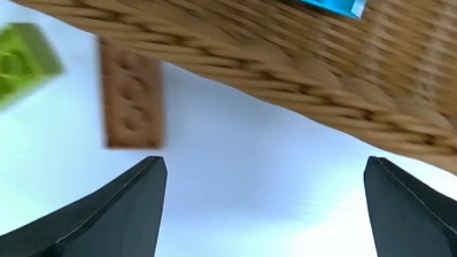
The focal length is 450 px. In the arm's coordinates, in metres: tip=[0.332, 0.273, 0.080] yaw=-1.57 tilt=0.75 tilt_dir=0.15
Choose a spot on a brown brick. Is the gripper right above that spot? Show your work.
Brown brick: at (130, 108)
Where the gripper would land: (289, 121)
Error right in the image ≈ -0.083 m
Error up in the image ≈ 0.007 m
Image right, in the arm's axes = (cos(yaw), sin(yaw)) = (cos(-1.57), sin(-1.57)) = (0.001, -1.000)
Image up, in the arm's axes = (-sin(yaw), cos(yaw)) = (1.000, 0.001)
Move = error right × image right + error up × image up = -0.083 × (0.001, -1.000) + 0.007 × (1.000, 0.001) = (0.007, 0.083) m
New position = tip + move = (0.332, 0.273) + (0.007, 0.083) = (0.339, 0.356) m
Length of the move = √(0.007² + 0.083²) = 0.083 m
Lined up (within 0.02 m)? 0.083 ≥ 0.02, so no
